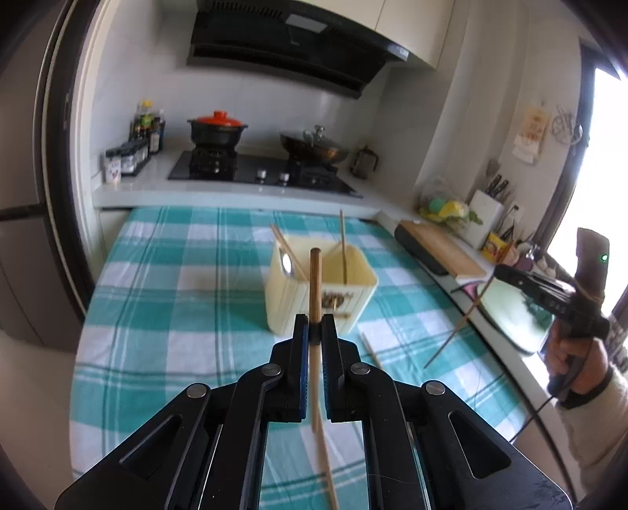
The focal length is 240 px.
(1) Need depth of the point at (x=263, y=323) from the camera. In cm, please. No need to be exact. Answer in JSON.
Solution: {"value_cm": 42}
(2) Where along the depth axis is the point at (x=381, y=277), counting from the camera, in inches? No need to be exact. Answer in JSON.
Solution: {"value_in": 25}
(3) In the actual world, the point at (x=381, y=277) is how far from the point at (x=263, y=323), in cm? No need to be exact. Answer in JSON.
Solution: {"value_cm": 36}
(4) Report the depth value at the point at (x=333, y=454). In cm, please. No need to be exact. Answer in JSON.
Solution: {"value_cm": 25}
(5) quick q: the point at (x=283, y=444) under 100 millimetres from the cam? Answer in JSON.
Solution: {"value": false}
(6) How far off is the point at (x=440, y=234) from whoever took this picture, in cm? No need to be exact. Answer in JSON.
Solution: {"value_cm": 86}
